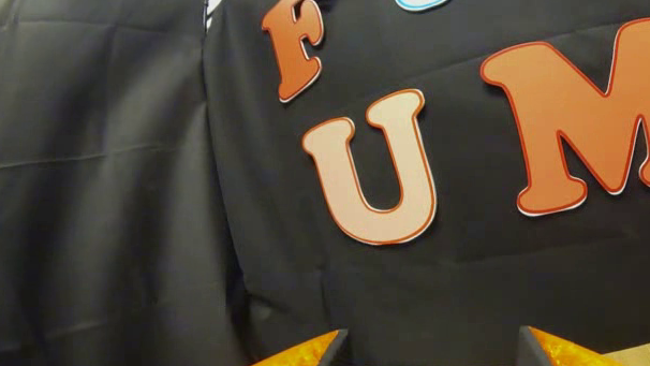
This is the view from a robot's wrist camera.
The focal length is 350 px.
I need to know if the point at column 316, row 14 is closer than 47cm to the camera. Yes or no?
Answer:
no
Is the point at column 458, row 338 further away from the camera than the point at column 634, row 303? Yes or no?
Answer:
yes
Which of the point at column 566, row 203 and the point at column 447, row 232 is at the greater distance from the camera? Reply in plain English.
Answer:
The point at column 447, row 232.
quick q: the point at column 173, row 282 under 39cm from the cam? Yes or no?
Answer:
no
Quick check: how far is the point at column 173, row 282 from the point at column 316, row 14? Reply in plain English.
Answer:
79.2cm or so.
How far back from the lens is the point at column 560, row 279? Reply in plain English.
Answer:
45.2cm from the camera.
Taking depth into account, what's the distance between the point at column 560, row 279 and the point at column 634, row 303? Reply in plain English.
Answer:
Around 16.4cm, point to point.
